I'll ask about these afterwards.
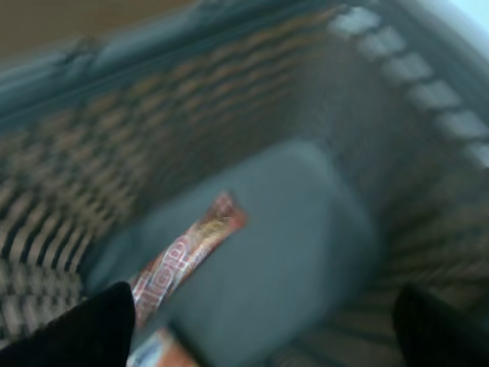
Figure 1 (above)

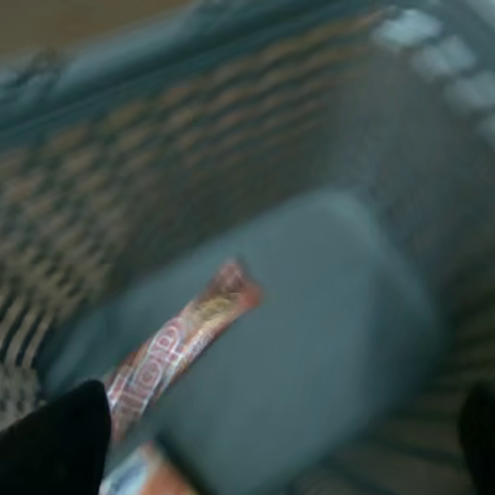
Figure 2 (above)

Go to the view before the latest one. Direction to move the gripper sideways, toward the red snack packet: left.
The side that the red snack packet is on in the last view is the left.
